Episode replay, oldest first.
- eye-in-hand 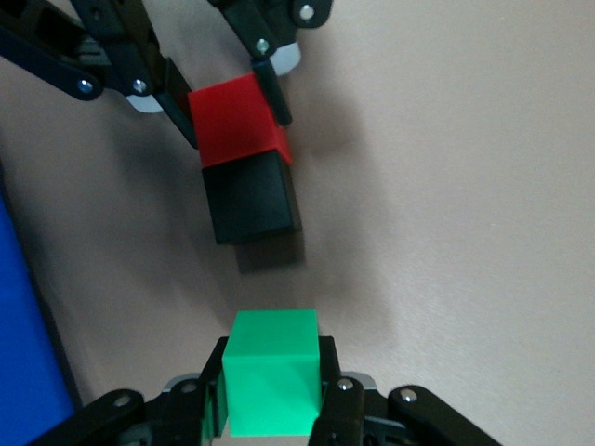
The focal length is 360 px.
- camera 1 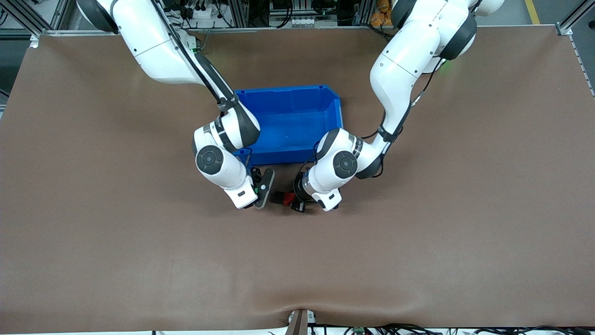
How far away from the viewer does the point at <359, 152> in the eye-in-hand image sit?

Roughly 7.3 inches.

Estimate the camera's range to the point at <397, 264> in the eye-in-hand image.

Roughly 7.1 inches.

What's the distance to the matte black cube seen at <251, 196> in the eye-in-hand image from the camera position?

Roughly 5.9 inches.

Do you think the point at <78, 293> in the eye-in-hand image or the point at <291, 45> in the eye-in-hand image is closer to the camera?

The point at <291, 45> in the eye-in-hand image.

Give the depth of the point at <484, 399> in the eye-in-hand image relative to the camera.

Roughly 6.9 inches.

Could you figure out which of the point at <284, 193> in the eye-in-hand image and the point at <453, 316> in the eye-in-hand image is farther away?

The point at <453, 316> in the eye-in-hand image.

